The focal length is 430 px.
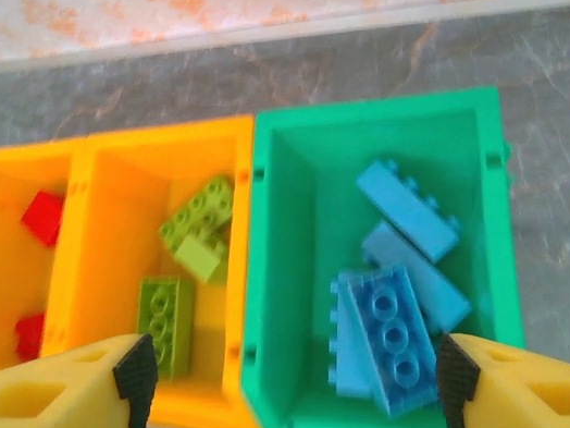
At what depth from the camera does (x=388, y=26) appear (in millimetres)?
295

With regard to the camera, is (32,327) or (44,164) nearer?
(44,164)

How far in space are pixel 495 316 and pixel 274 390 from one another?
0.110 m

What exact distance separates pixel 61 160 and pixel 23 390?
25.6 cm

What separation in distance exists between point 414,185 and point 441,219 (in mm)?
25

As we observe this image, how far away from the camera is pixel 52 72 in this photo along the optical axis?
0.422 m

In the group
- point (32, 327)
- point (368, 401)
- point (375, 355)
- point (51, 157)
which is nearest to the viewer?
point (375, 355)

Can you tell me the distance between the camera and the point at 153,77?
0.369m

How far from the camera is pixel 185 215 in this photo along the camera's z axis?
1.015ft

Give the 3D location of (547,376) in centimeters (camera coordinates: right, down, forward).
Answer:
(4.4, 2.7, 7.1)

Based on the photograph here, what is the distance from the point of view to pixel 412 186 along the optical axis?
0.238 m

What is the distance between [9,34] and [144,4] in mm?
176

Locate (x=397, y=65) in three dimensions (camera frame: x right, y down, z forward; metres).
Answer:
(0.078, -0.102, 0.288)

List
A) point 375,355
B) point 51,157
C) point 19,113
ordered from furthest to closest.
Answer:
point 19,113 → point 51,157 → point 375,355

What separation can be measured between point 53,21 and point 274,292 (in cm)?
34.9

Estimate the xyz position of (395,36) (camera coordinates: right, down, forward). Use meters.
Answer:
(0.078, -0.125, 0.292)

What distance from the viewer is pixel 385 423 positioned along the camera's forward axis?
21.5 cm

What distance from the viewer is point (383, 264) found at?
234mm

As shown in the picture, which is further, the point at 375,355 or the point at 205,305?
the point at 205,305

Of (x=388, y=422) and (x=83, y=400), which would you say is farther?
(x=388, y=422)

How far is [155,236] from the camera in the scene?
0.320m

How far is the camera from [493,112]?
0.184m

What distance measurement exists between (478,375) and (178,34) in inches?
15.03
